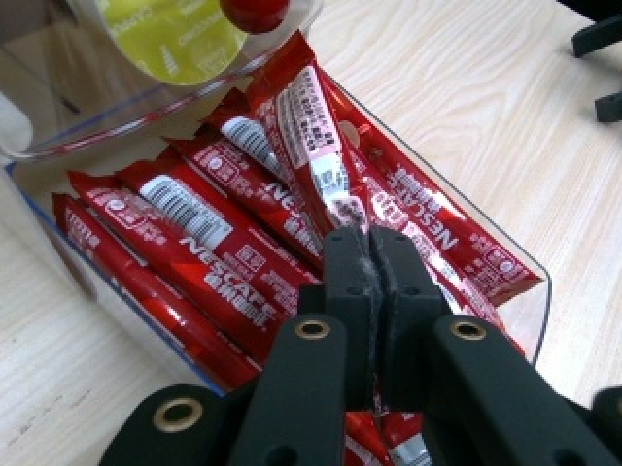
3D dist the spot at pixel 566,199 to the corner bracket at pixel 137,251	Not visible
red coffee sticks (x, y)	236,249
